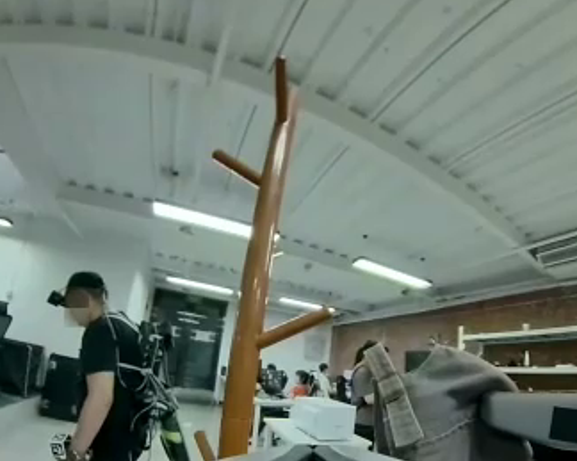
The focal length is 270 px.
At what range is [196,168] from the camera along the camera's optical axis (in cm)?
212.0

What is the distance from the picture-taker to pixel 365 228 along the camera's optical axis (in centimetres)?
306.8

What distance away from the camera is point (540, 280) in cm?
270.4

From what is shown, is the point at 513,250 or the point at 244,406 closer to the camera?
the point at 244,406

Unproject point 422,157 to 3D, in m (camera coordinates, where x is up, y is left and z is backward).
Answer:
(0.578, -0.964, -1.911)

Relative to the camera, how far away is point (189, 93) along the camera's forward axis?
1.811m

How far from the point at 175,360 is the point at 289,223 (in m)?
3.550

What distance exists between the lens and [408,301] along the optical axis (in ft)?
14.258

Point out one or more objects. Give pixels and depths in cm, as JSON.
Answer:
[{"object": "stand", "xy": [257, 291], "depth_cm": 28.7}, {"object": "held cloth", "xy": [447, 408], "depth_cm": 12.2}]

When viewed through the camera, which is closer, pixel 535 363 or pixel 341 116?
pixel 341 116

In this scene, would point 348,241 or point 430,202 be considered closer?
point 430,202

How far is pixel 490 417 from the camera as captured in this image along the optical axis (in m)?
0.106

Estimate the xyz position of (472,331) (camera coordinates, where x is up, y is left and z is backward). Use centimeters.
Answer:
(-132.2, -269.1, -319.1)

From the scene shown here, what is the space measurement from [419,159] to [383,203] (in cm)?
75.5

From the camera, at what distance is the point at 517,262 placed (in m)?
2.794

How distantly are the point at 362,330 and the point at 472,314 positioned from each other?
7.302 ft

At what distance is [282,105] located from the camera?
40.8 cm

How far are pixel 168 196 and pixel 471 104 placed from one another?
2.878 meters
